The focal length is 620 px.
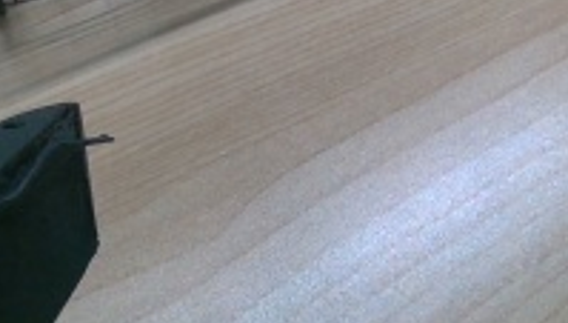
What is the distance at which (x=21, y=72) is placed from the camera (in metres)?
0.179

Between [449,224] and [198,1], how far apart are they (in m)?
0.100

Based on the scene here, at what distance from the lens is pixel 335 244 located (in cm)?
14.9

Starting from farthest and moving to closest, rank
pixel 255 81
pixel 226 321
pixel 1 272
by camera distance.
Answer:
pixel 255 81 → pixel 226 321 → pixel 1 272

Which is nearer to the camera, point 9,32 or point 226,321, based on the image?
point 226,321

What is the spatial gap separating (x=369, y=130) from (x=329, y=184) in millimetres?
20

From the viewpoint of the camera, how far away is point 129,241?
152 mm

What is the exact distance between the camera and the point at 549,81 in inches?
6.69

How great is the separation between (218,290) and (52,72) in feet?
0.268

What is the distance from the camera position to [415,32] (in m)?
0.181

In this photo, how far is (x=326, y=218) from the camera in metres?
0.152

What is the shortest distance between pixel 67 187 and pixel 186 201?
0.068 meters

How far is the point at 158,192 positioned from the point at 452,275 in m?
0.075

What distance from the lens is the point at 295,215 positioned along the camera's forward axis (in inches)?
6.04

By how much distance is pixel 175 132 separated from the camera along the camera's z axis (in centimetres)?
16.7

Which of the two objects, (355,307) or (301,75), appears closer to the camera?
(355,307)

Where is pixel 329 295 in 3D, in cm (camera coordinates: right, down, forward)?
(1.1, 3.1, 14.3)

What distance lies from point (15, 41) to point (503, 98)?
0.142 meters

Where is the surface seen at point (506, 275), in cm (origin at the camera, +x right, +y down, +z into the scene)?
(5.2, 2.7, 14.4)

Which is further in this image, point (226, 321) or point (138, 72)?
point (138, 72)

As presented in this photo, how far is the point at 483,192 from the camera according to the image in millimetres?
154

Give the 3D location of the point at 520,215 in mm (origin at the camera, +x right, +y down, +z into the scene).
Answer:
(59, 13, 151)

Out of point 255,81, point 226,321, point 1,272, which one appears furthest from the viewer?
point 255,81
